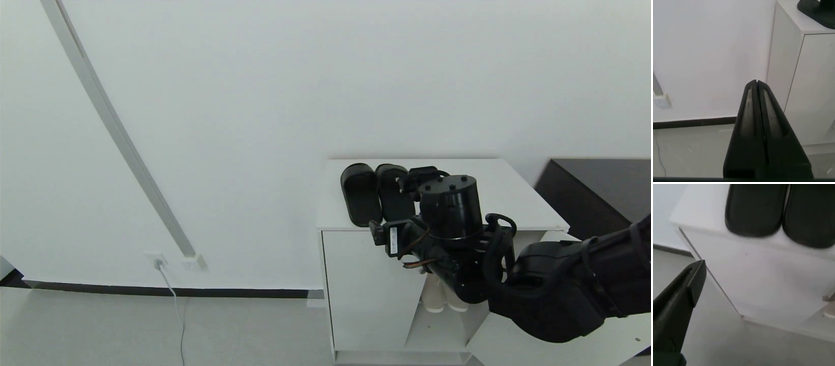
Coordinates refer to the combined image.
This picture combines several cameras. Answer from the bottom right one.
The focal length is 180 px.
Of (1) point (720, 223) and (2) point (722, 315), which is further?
(2) point (722, 315)

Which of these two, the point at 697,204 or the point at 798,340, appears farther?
the point at 798,340

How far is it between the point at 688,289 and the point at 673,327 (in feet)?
0.08

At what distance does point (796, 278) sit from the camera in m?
0.34

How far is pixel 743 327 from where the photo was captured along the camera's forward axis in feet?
3.40

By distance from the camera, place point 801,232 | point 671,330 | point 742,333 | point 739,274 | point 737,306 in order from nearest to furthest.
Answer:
point 671,330, point 801,232, point 739,274, point 737,306, point 742,333

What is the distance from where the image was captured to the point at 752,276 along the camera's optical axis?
38.9cm

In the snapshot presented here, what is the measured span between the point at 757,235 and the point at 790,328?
86.4cm

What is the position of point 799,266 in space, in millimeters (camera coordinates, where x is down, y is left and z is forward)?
(-14, -92, 296)

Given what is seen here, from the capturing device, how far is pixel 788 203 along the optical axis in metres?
0.26

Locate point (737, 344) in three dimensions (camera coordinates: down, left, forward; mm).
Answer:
(386, 31, 1017)

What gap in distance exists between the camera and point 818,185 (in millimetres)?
268

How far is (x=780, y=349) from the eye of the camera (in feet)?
3.24

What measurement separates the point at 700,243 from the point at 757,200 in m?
0.12

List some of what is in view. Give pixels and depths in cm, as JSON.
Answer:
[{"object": "black slippers", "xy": [789, 202], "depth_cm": 26.2}]

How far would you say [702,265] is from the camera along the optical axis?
0.12 m

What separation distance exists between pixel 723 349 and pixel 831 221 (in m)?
0.94

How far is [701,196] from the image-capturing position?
293 millimetres
